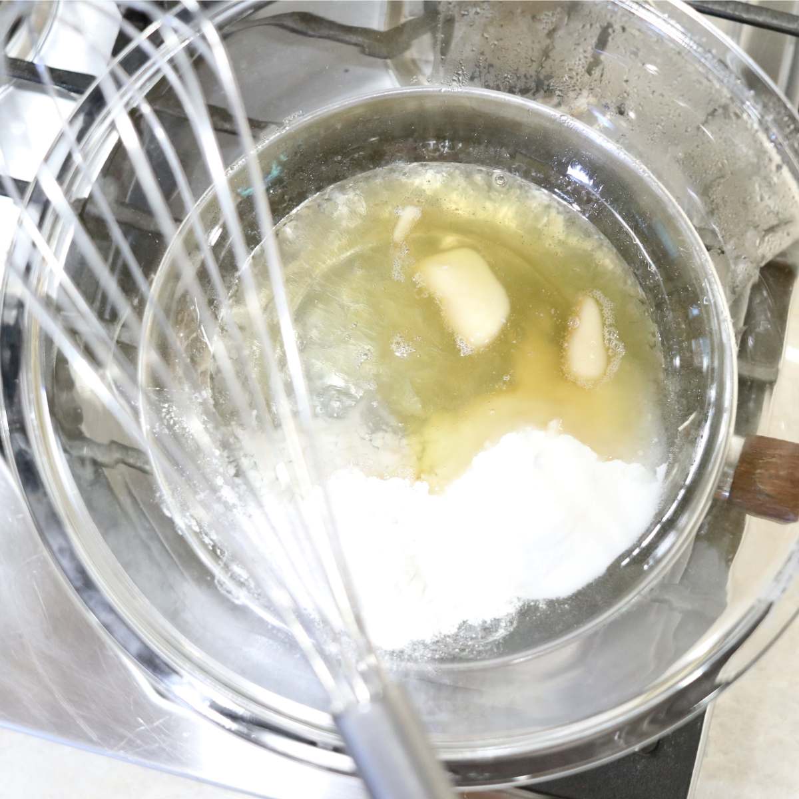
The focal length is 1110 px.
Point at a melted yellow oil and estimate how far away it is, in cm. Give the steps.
Pixel: (419, 342)
Edges: (278, 236), (658, 399)
Size in the image = sqrt((658 - 278)^2 + (399 - 236)^2) = 413 px
True size ≈ 13.3 cm
Depth = focal length * true size / size in the image = 1110 * 13.3 / 413 = 35.7 cm
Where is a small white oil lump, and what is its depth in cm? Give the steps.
Pixel: (466, 294)
Edges: (437, 253), (495, 337)
Size in the image = sqrt((495 - 437)^2 + (337 - 253)^2) = 102 px
True size ≈ 3.3 cm
Depth = focal length * true size / size in the image = 1110 * 3.3 / 102 = 35.9 cm
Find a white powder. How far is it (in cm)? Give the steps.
Pixel: (487, 534)
Edges: (352, 570), (659, 487)
Size in the image = sqrt((659 - 352)^2 + (570 - 487)^2) = 318 px
True size ≈ 9.5 cm
Depth = focal length * true size / size in the image = 1110 * 9.5 / 318 = 33.2 cm
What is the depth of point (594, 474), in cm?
34.0
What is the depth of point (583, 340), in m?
0.354
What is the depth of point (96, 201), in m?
0.323
